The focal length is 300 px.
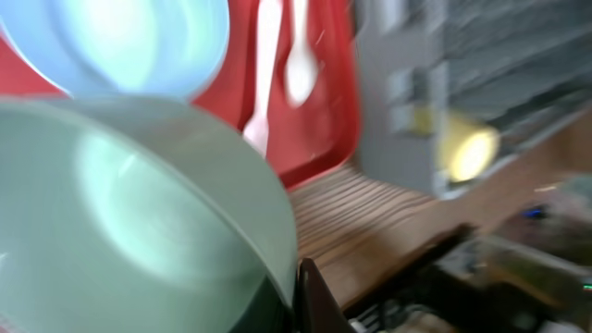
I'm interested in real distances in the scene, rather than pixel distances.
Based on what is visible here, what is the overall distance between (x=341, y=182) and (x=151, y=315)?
290 millimetres

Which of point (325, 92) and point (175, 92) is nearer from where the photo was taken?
point (175, 92)

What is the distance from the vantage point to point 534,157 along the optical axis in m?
0.74

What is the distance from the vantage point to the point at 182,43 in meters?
0.24

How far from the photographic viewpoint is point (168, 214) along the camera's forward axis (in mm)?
130

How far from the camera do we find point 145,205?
129 millimetres

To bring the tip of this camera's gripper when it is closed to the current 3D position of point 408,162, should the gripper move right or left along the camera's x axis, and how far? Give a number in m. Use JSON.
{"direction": "right", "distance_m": 0.115}

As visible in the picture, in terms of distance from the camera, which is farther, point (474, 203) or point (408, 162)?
point (474, 203)

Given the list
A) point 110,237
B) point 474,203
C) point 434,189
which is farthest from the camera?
point 474,203

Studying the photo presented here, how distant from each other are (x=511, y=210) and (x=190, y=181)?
34.74 inches

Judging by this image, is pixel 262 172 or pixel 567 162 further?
pixel 567 162

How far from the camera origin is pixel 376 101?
1.040 feet

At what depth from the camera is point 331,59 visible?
1.064 feet

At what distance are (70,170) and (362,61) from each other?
0.909ft

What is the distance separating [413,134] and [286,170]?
5.33 inches

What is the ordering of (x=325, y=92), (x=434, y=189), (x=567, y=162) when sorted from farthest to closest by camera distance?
(x=567, y=162) → (x=325, y=92) → (x=434, y=189)

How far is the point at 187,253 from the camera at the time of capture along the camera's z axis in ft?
0.44

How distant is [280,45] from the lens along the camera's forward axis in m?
0.29

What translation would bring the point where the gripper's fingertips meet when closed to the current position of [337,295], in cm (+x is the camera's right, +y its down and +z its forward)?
(5.6, 14.5, 32.4)

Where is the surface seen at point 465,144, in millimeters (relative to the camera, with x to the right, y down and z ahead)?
(166, -22, 295)

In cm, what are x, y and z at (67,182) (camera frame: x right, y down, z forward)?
(-8.8, 0.6, 11.4)

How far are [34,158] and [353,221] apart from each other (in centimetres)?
36.2

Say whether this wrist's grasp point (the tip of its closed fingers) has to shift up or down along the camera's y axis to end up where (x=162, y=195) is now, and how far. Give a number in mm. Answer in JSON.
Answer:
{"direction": "up", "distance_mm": 22}

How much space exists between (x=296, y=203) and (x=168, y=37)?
0.21 meters

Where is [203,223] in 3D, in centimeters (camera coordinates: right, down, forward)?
(-4.1, 2.4, 13.0)

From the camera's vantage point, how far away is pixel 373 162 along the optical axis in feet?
1.14

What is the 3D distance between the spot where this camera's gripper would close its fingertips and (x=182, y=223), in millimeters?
61
